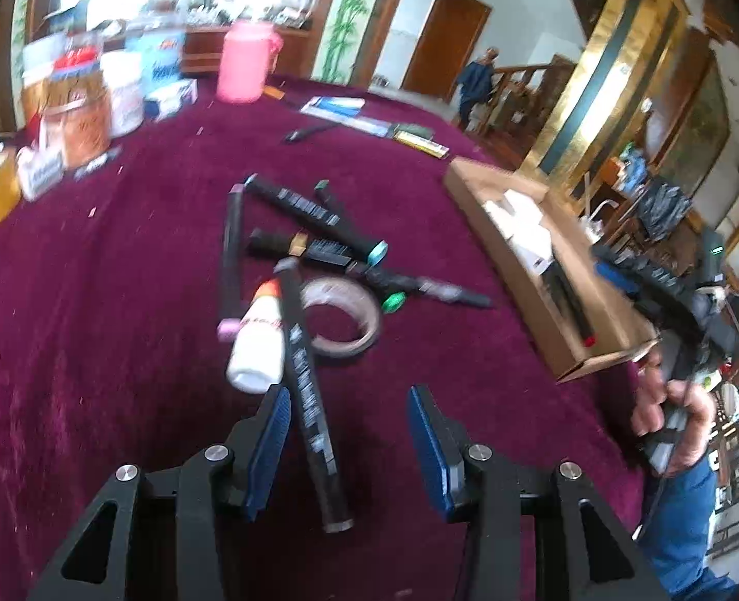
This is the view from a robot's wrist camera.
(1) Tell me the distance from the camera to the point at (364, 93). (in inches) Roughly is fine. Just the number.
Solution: 23
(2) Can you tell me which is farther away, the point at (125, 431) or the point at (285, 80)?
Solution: point at (285, 80)
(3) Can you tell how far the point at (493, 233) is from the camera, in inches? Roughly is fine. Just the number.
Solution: 12
